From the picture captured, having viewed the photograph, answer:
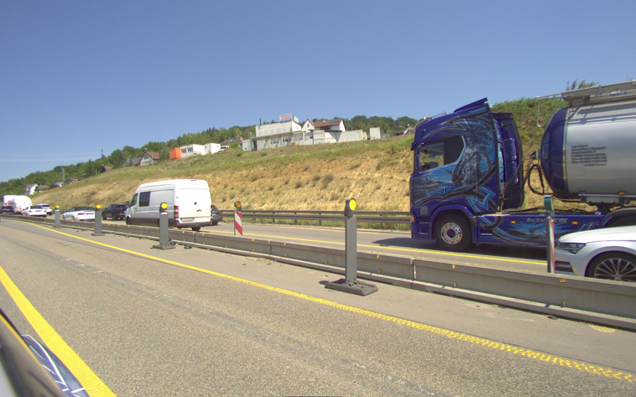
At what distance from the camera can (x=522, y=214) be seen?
8.19m

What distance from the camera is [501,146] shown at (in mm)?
8354

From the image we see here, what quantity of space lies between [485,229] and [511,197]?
3.30 ft

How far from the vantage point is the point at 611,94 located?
25.5 feet

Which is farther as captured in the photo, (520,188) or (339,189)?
(339,189)

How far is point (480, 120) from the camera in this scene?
345 inches

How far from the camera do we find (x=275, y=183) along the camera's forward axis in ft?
107

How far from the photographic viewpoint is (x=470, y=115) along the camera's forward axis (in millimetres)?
8934

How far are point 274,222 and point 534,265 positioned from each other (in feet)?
52.0

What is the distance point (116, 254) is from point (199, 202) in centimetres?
577

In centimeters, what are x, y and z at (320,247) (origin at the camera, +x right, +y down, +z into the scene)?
(25, 157, 1054)

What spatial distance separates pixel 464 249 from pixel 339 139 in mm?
63489

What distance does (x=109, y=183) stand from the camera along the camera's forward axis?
72.1 meters

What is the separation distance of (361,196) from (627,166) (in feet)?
54.6

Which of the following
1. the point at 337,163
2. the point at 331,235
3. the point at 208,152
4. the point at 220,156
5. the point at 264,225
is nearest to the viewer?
the point at 331,235

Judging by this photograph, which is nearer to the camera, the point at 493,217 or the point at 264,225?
the point at 493,217

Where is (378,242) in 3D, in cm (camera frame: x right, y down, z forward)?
(231, 153, 1170)

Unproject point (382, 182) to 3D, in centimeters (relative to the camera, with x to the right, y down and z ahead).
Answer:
(498, -105, 2378)

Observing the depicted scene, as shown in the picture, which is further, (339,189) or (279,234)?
(339,189)

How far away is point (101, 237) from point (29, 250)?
4.45 metres

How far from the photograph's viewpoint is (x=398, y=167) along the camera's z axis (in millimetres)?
24680

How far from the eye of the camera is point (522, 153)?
327 inches

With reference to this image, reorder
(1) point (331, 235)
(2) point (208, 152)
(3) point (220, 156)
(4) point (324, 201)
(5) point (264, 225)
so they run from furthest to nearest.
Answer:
(2) point (208, 152), (3) point (220, 156), (4) point (324, 201), (5) point (264, 225), (1) point (331, 235)
